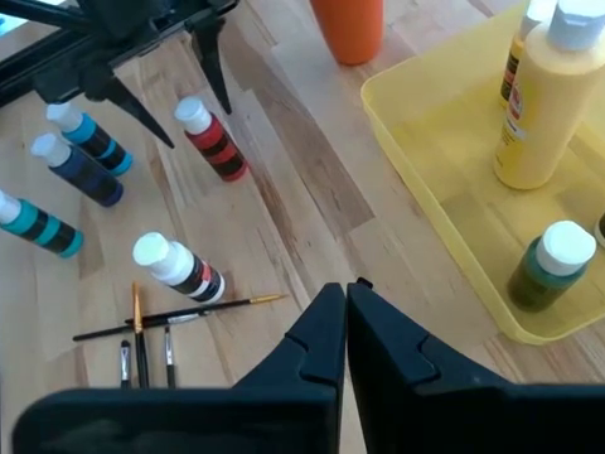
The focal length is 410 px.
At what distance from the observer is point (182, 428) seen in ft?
0.12

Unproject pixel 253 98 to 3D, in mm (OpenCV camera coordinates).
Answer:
(-57, -152, 486)

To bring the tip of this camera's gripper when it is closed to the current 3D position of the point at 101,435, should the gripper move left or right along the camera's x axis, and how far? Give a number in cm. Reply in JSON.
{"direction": "left", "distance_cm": 3.0}

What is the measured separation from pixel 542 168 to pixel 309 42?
317 mm

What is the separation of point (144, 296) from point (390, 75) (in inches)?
12.41

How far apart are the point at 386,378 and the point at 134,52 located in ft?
1.15

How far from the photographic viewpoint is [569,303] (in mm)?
304

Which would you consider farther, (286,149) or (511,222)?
(286,149)

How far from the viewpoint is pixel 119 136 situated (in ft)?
1.71

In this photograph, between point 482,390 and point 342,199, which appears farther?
point 342,199

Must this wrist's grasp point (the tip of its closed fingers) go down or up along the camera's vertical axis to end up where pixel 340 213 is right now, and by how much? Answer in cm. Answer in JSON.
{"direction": "up", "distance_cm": 3.1}

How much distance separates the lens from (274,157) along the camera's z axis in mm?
440

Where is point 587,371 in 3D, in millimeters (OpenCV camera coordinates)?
(202, 102, 282)

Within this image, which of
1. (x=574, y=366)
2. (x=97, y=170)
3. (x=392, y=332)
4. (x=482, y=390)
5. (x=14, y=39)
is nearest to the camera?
(x=482, y=390)

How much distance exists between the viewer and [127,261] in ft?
1.41

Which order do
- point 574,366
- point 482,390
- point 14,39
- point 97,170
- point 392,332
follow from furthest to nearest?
point 14,39, point 97,170, point 574,366, point 392,332, point 482,390

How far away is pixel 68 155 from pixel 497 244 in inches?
16.08

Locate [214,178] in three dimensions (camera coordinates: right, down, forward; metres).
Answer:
(-0.095, -0.053, 0.449)

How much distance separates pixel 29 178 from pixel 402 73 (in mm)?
478

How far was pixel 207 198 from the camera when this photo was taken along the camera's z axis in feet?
1.44

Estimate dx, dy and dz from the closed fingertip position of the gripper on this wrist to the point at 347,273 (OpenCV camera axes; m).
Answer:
(0.027, 0.022, 0.253)

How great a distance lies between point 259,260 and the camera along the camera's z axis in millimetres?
390

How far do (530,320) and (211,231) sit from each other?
29.7 cm

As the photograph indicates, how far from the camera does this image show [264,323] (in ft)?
1.19

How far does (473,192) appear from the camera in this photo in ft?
1.19

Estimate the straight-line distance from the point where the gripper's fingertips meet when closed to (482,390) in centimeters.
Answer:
7.1
